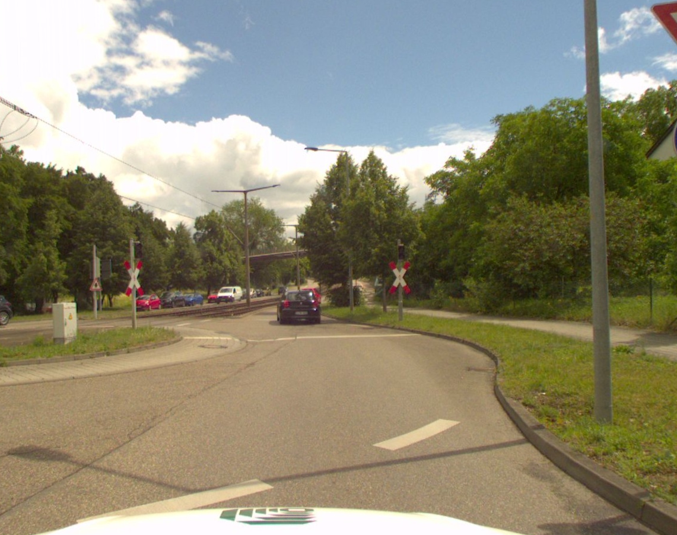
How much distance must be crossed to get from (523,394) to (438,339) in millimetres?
9664

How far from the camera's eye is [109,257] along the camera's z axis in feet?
155

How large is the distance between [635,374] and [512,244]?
15626 mm

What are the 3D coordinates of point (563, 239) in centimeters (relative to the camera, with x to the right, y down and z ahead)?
(785, -95, 2204)

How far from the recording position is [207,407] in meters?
7.35

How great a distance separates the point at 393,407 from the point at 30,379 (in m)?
6.10

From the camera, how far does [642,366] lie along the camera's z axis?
9538 mm

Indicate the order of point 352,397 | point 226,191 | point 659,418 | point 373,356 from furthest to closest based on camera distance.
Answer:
point 226,191
point 373,356
point 352,397
point 659,418

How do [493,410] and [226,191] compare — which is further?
[226,191]

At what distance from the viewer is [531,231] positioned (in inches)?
901

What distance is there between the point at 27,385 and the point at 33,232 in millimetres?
44616

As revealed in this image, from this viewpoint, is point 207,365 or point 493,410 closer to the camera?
point 493,410

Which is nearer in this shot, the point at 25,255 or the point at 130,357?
the point at 130,357

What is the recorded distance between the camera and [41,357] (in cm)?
1102

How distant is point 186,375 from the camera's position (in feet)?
32.4

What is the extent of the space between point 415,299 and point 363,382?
2380cm

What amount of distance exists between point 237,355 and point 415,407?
256 inches

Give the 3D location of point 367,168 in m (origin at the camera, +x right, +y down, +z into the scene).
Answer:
(1.13, -4.58, 27.69)

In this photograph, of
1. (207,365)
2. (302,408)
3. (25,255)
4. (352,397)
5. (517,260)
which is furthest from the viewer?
(25,255)

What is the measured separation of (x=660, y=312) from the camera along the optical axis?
16.0 metres

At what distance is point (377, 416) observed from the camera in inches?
283

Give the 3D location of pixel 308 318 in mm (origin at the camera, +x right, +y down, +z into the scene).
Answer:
(-1385, 2091, 23604)

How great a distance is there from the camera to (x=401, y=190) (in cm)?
2678
